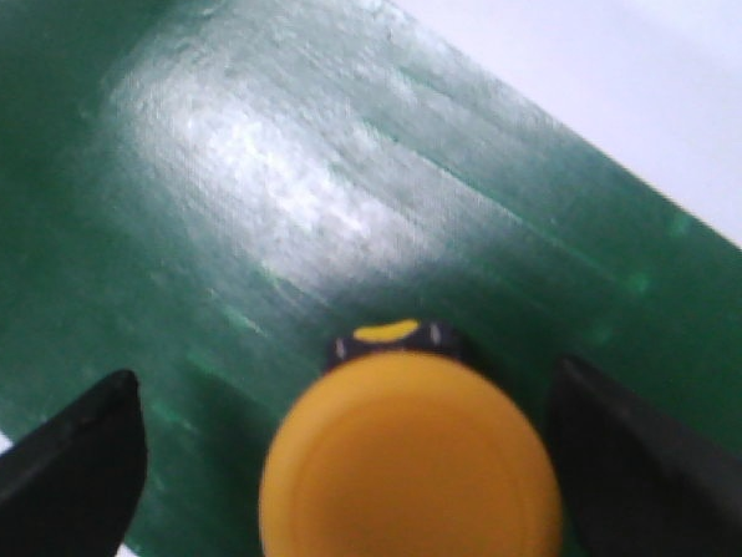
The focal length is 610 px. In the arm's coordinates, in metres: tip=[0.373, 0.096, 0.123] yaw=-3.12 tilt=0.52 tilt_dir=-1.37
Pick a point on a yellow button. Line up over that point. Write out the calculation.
Yellow button: at (402, 456)
Going straight down, the gripper lands at: (351, 410)
Error right in the image ≈ 0.010 m
Error up in the image ≈ -0.004 m
Image right, in the arm's axes = (cos(yaw), sin(yaw)) = (cos(-3.12), sin(-3.12)) = (-1.000, -0.022)
Image up, in the arm's axes = (-sin(yaw), cos(yaw)) = (0.022, -1.000)
Move = error right * image right + error up * image up = 0.010 * (-1.000, -0.022) + (-0.004) * (0.022, -1.000) = (-0.010, 0.004) m
Target = tip + move = (0.373, 0.096) + (-0.010, 0.004) = (0.363, 0.100) m
Distance to move = sqrt((-0.010)^2 + 0.004^2) = 0.011 m
Already lined up (within 0.02 m)? 0.011 < 0.02, so yes
